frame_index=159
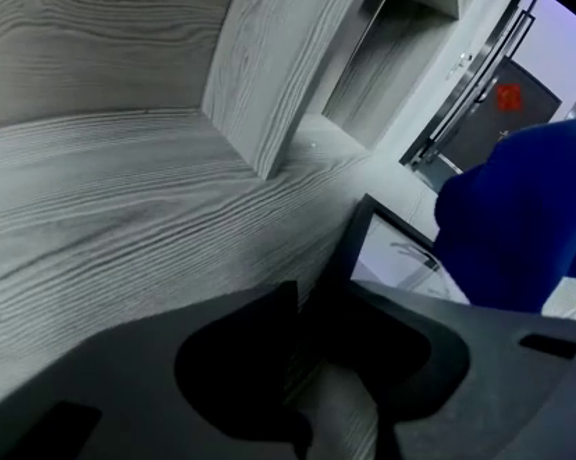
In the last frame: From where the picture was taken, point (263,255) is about 13.1 cm away.
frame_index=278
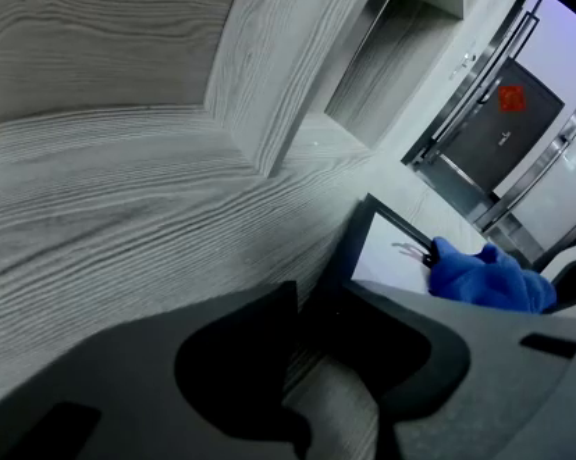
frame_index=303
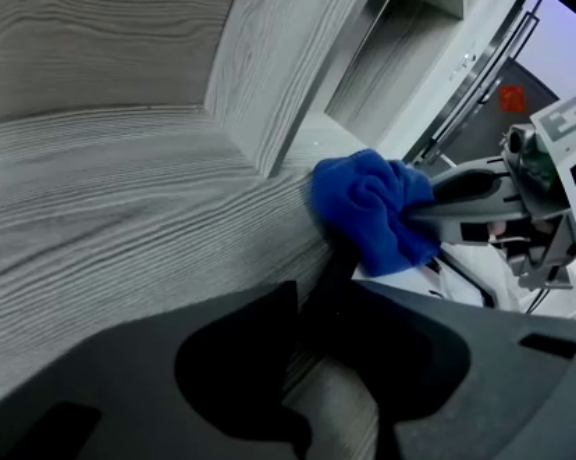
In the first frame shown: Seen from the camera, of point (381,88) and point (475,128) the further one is point (475,128).
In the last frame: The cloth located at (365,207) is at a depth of 14.3 cm.
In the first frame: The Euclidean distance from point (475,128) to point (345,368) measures 258.8 cm.
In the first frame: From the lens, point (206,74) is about 17.8 cm away.
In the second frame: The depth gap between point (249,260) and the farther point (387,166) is 19.5 cm.
